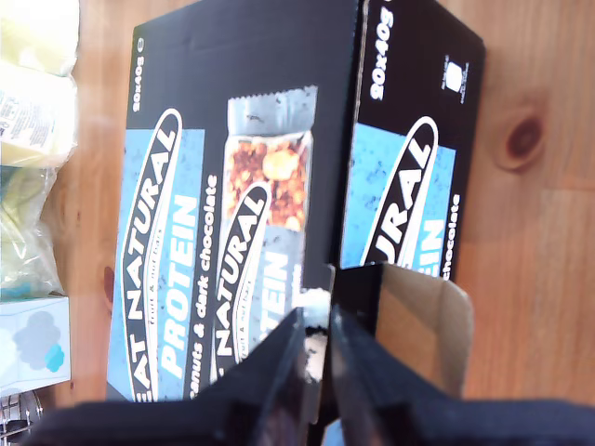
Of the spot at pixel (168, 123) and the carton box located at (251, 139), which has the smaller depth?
Pretty sure it's the carton box located at (251, 139).

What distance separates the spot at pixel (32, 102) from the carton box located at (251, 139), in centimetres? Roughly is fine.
Around 41 centimeters.

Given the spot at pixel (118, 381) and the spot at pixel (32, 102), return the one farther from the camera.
Probably the spot at pixel (32, 102).

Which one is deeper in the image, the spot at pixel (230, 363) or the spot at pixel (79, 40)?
That would be the spot at pixel (79, 40).

